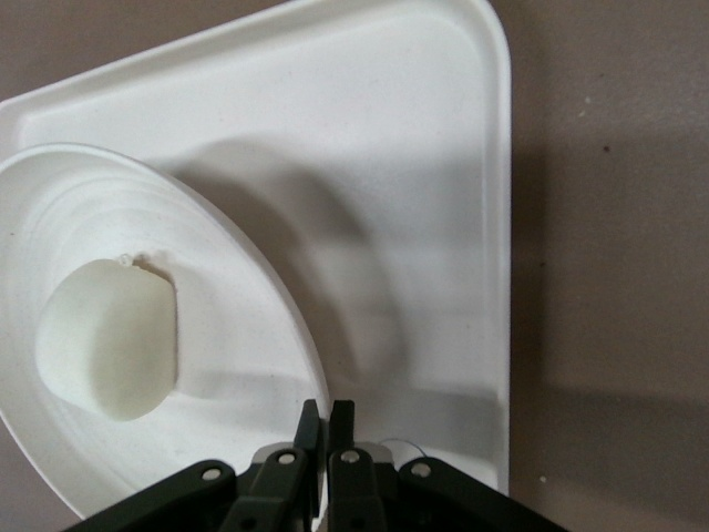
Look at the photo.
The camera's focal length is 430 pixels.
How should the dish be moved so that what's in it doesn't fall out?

Grip the rim firmly, keep it level

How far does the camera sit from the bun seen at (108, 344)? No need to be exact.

roughly 6in

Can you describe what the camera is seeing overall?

A black gripper is at the rim of a white bowl or plate that has a pale, rounded lump resting in it. The dish is over a white rectangular tray with rounded corners. Underneath is a plain brownish surface with a few small specks on it.

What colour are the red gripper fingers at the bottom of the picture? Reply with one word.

Black

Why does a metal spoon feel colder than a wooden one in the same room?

Metal conducts heat away from your hand faster than wood does.

